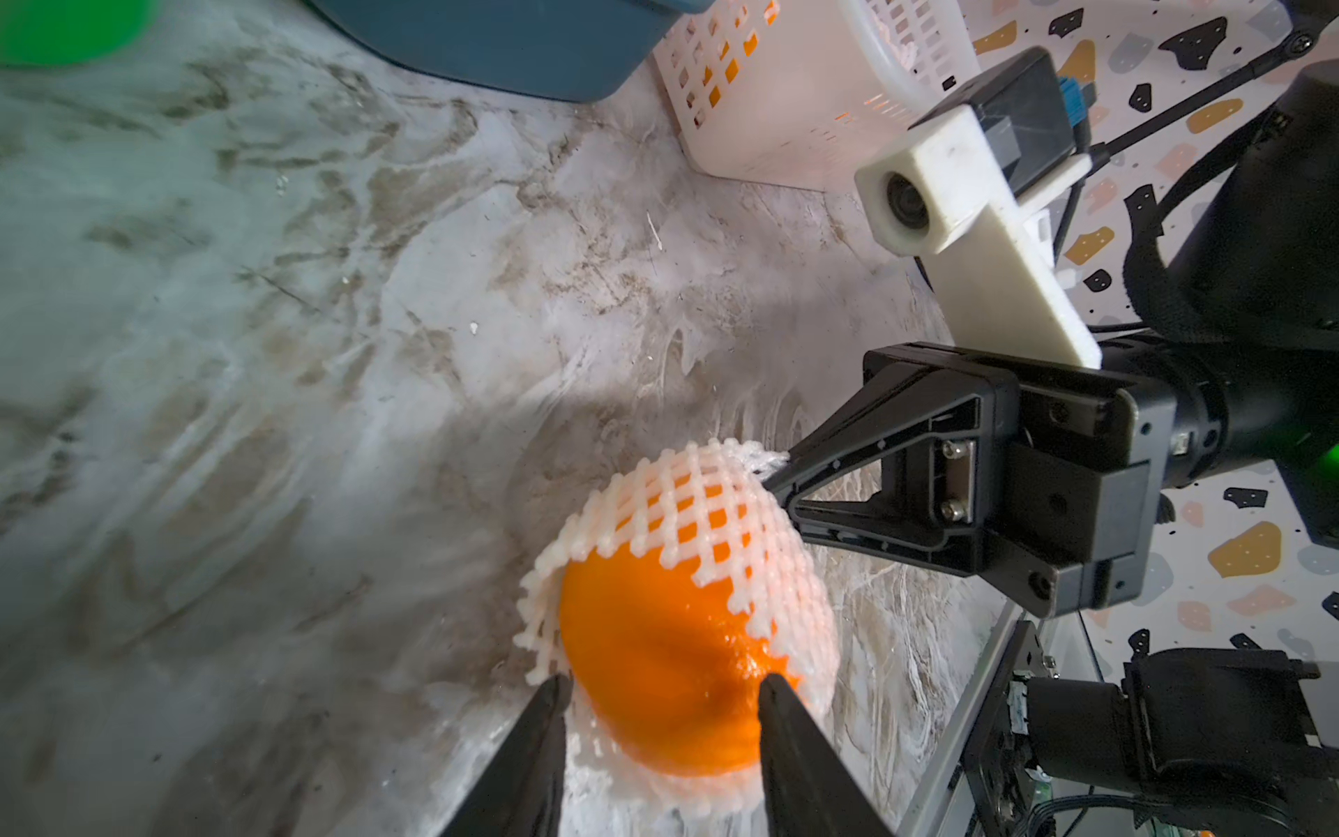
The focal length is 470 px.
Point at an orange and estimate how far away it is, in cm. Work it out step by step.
Pixel: (667, 660)
Edge pixels: (594, 711), (733, 614)
Apparent size = √((733 - 594)² + (711 - 614)²) = 169 px
Physical size ≈ 3.7 cm
Depth = focal length × physical size / apparent size = 470 × 3.7 / 169 = 10.3 cm
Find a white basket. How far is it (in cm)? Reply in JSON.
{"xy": [797, 82], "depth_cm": 19.4}
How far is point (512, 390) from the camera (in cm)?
15.6
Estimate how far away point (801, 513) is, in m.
0.163
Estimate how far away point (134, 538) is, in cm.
9.5
